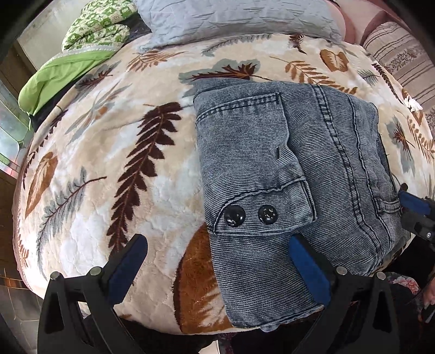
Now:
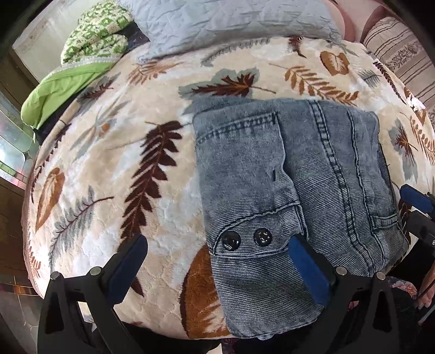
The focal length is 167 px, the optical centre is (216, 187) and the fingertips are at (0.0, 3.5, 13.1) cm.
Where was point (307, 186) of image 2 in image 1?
[312, 162]
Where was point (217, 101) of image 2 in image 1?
[219, 81]
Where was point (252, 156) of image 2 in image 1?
[256, 133]
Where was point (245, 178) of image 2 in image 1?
[248, 154]
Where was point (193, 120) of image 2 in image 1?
[194, 100]
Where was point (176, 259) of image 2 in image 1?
[171, 241]
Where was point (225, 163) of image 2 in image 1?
[228, 138]
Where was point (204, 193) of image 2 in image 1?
[205, 166]
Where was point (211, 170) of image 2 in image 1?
[213, 143]
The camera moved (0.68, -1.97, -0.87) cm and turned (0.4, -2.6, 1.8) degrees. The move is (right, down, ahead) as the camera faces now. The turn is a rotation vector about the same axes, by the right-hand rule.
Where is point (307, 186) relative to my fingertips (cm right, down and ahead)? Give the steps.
Match in image 1: (312, 162)
Lens distortion: too large to triangulate
Depth: about 11.9 cm
Right of the camera: about 7.1 cm
Down from the camera: about -0.1 cm
Offset = (right, down, depth) - fingertips = (7.1, -0.1, 11.9) - (0.0, 3.5, 13.1) = (7.1, -3.6, -1.2) cm
Would the fingertips close on that exact spot? no
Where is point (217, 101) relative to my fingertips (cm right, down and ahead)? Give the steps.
Match in image 1: (219, 81)
Lens distortion: too large to triangulate
Depth: about 17.4 cm
Right of the camera: about 0.1 cm
Down from the camera: about -9.8 cm
Offset = (right, down, depth) - fingertips = (0.1, -9.8, 17.4) - (0.0, 3.5, 13.1) = (0.1, -13.3, 4.3) cm
Would the fingertips close on that exact spot? no
